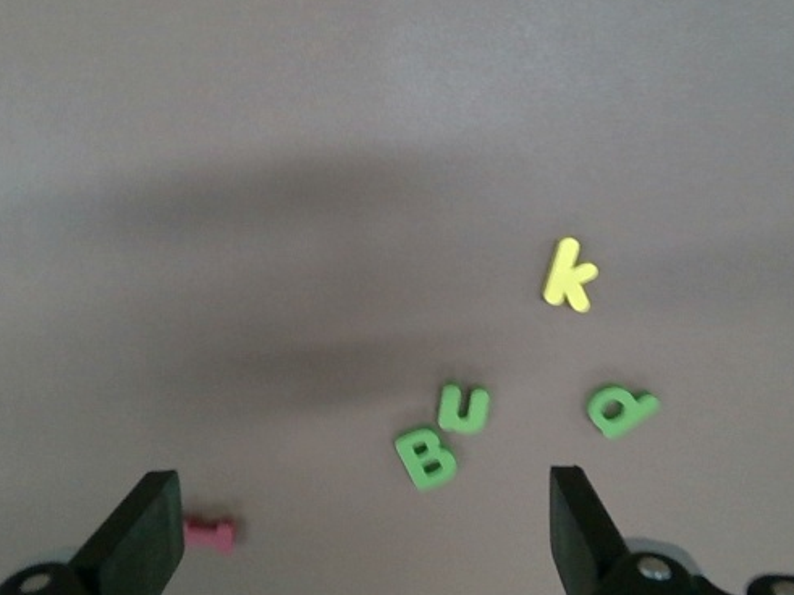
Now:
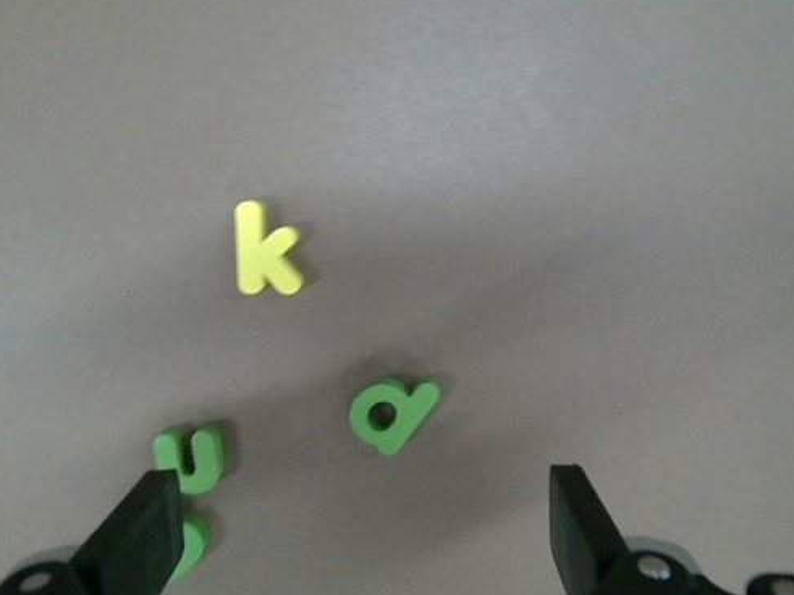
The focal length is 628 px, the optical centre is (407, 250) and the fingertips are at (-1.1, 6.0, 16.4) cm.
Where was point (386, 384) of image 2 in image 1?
[621, 388]
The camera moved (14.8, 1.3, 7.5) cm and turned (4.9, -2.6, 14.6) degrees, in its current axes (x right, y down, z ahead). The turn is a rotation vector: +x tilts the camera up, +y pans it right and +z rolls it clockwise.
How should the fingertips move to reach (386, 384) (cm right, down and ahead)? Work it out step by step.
Match in image 1: (621, 388)
Lens distortion: small
With the camera's turn undone = (621, 388) rotated by (-4.9, 2.6, -14.6) degrees = (694, 383)
Disparity in x = 694 − 386 = 308 px
Pixels from centre = 694 − 407 = 287 px
Depth = (focal length × move right − pixels from centre × move ahead) / disparity = (628 × 14.8 − 287 × 7.5) / 308 = (9294.4 − 2152.5) / 308 = 7141.9 / 308 = 23.2 cm
Right of the camera = (x − centre x) × depth / focal length = (386 − 407) × 23.2 / 628 = -0.8 cm
Down from the camera = (y − centre y) × depth / focal length = (384 − 250) × 23.2 / 628 = 5.0 cm
Offset = (right, down, depth) − fingertips = (-0.8, 5.0, 23.2) − (-1.1, 6.0, 16.4) = (0.3, -1.0, 6.8) cm
If I closed now, would that point be between the fingertips? no
